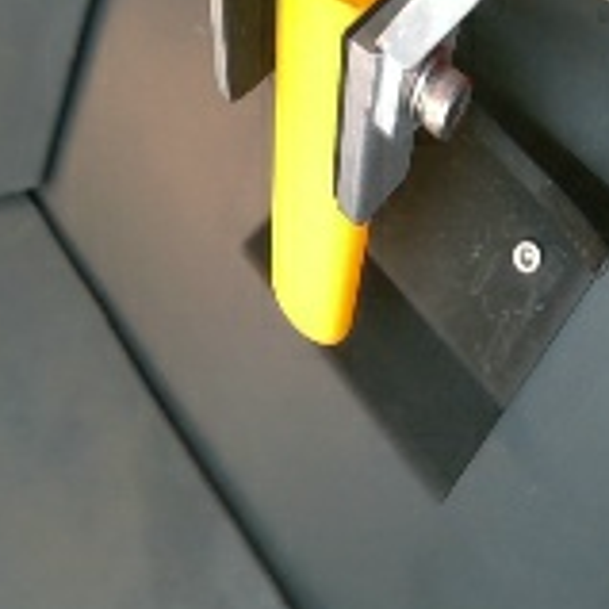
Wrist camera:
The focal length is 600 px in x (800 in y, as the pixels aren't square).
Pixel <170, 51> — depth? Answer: That's 33.0 cm.
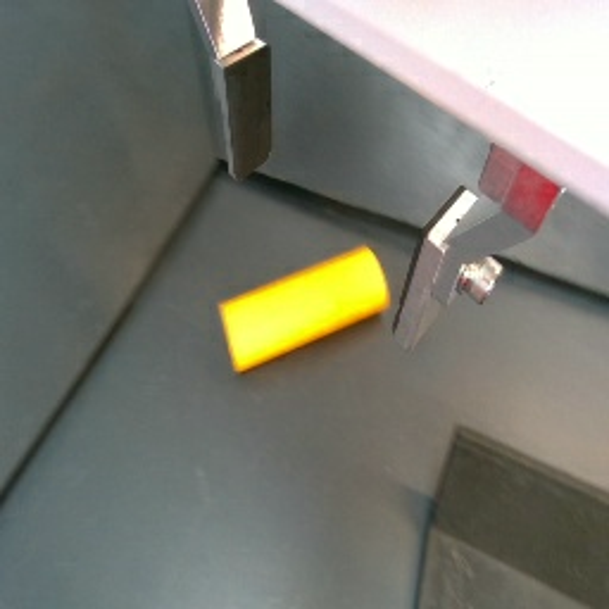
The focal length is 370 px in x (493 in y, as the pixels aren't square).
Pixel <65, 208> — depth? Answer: That's 22.4 cm.
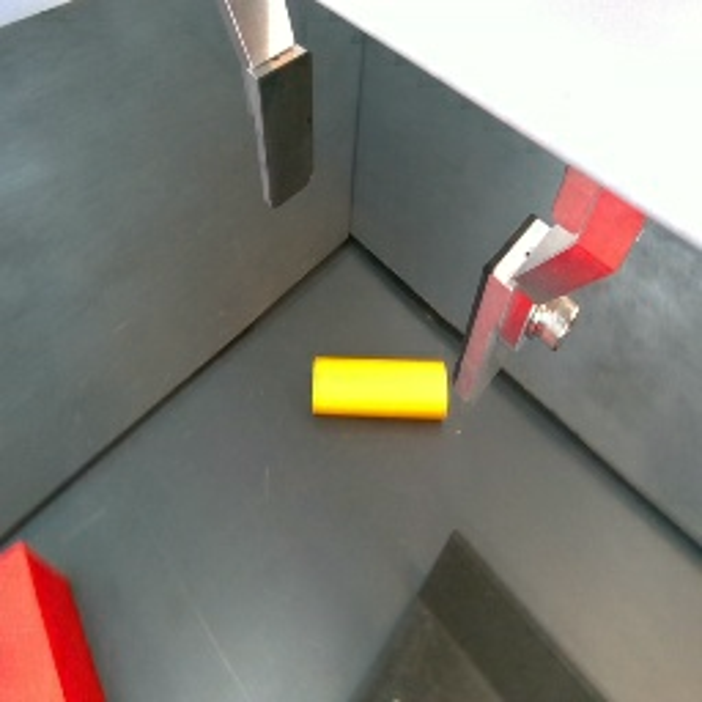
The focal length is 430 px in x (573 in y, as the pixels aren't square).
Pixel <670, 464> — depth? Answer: That's 28.6 cm.
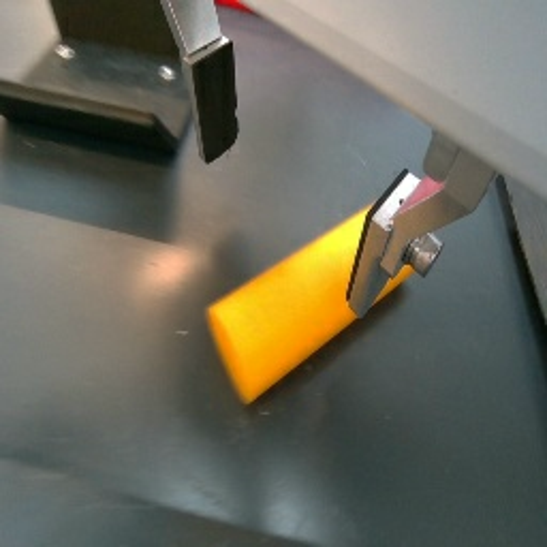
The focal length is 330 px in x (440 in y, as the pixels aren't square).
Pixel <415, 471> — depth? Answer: That's 13.2 cm.
